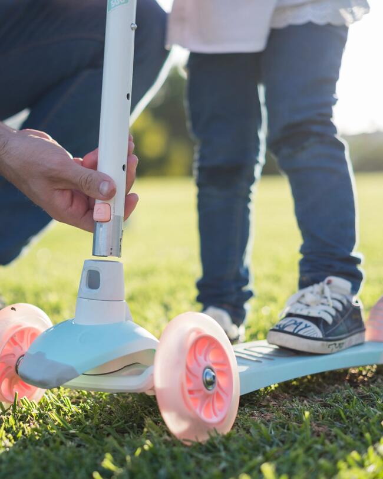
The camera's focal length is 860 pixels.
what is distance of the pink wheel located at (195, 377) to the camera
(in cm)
94 cm
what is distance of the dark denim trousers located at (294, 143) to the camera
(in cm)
125 cm
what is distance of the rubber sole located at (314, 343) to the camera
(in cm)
115 cm
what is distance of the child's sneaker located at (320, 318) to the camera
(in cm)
117 cm
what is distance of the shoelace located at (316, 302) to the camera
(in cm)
119 cm
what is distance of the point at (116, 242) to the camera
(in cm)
101 cm
